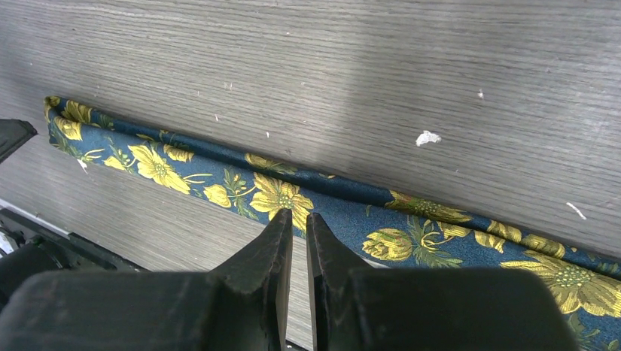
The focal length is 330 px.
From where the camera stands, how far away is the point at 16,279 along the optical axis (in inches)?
12.47

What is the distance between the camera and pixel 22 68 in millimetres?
250

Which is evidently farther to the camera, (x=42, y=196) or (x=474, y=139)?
(x=42, y=196)

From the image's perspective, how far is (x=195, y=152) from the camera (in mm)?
200

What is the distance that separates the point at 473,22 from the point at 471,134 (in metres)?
0.04

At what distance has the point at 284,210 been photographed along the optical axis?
6.01 inches

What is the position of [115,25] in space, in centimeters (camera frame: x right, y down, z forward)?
(-11.6, -8.9, 19.1)

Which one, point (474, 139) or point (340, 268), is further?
point (474, 139)

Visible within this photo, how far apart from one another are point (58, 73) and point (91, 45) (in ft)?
0.17

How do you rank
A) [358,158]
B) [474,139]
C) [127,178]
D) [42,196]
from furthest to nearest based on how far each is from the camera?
[42,196] → [127,178] → [358,158] → [474,139]

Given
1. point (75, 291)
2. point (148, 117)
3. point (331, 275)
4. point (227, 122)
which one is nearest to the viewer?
point (75, 291)

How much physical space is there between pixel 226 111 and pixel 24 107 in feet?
0.72

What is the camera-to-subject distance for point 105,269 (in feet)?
1.07

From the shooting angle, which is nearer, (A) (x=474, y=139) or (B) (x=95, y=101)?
(A) (x=474, y=139)

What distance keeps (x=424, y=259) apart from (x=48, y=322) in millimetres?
152

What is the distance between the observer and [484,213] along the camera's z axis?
0.485ft

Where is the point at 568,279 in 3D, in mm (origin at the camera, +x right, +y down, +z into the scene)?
(108, 43, 135)

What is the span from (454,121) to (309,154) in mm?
72

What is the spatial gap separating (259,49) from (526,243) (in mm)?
151

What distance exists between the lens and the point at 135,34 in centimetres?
18.8

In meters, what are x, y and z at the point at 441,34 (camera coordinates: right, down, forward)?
(0.050, -0.054, 0.125)

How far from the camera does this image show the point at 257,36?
6.17 inches

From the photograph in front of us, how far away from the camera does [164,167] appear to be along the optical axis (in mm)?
211
